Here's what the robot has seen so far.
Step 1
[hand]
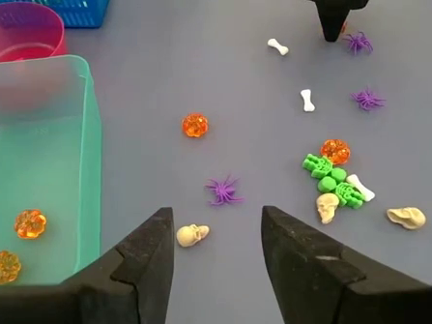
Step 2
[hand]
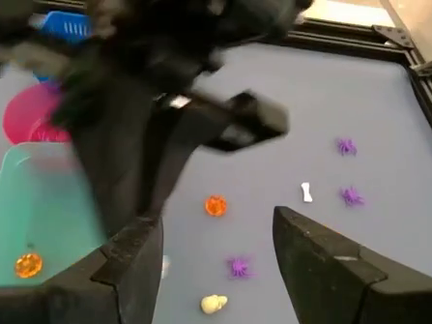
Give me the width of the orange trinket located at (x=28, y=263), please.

Close to 23 mm.

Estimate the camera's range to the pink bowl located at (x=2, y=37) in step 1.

345 mm or so.

